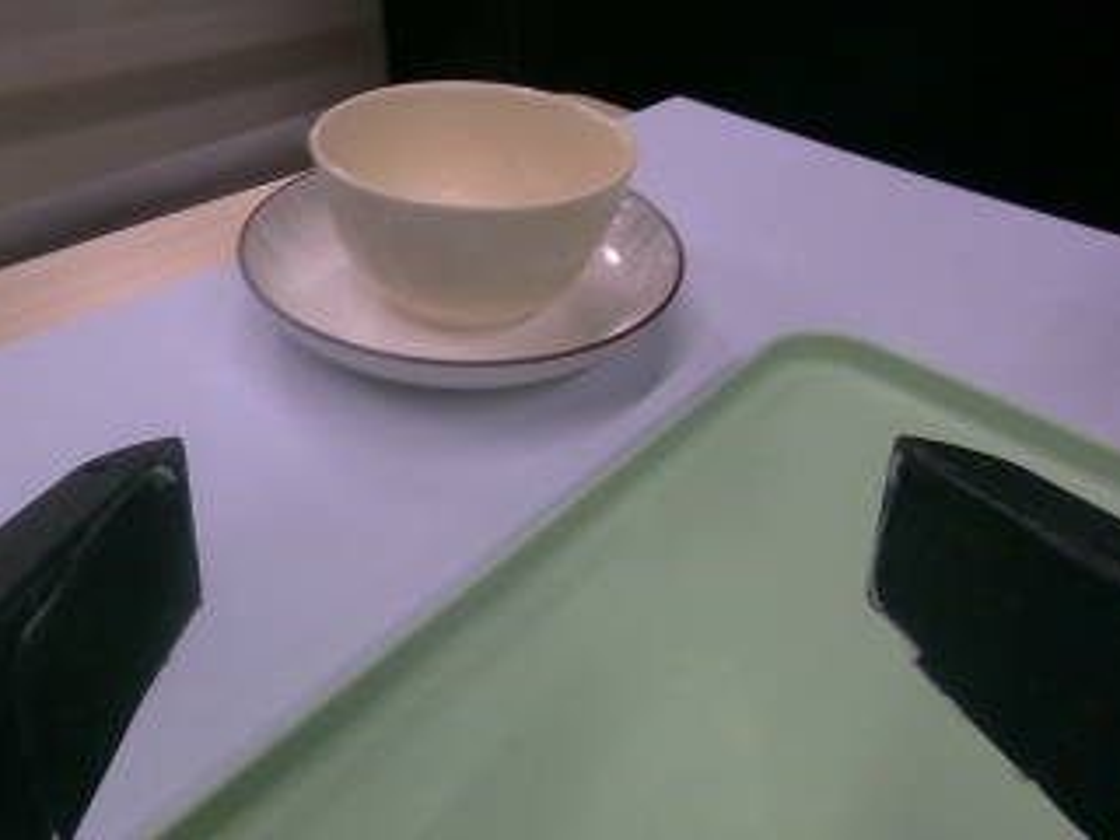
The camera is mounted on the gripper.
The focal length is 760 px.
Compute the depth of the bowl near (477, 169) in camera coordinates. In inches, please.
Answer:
13.4in
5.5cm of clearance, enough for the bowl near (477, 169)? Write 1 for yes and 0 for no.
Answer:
0
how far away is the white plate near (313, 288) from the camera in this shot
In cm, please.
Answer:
32.3cm
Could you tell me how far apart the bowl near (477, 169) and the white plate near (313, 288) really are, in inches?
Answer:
3.6in
